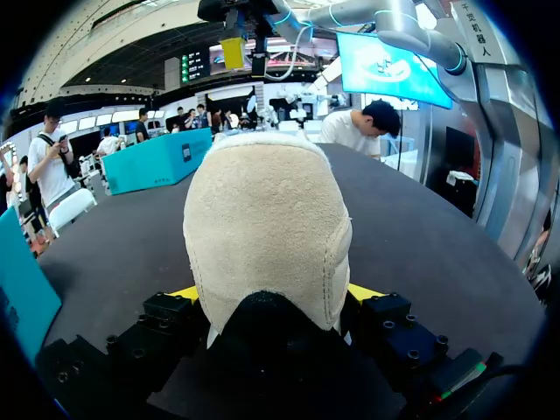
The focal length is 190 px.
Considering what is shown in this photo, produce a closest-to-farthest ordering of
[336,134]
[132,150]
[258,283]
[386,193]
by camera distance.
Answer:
[258,283], [386,193], [132,150], [336,134]

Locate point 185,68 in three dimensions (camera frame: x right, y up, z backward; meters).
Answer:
(-3.349, 5.235, -4.464)

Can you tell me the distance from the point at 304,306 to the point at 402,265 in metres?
0.15

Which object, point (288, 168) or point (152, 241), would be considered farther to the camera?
point (152, 241)

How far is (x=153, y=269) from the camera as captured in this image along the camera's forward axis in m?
0.17

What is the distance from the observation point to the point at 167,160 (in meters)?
0.41

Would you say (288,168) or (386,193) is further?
(386,193)

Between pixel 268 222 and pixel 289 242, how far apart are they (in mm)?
10

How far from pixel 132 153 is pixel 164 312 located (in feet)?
1.76

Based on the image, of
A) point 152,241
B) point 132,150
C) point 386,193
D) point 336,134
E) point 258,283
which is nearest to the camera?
point 258,283

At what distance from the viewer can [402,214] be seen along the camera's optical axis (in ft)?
0.79

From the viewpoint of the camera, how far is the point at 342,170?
1.513 feet

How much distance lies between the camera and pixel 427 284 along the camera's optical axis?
0.407 ft

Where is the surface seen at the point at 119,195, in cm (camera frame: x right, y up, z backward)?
(-51.2, 6.0, -43.2)

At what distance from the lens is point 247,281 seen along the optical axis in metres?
0.07

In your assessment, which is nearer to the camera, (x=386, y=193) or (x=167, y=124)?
(x=386, y=193)

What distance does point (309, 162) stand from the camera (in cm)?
6.9

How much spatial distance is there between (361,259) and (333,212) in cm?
12.7

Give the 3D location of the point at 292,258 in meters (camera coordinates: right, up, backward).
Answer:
(0.005, -0.016, -0.066)

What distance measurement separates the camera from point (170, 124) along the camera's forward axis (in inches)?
205.93

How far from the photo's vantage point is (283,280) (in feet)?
0.21

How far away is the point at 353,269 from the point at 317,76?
7.05 metres
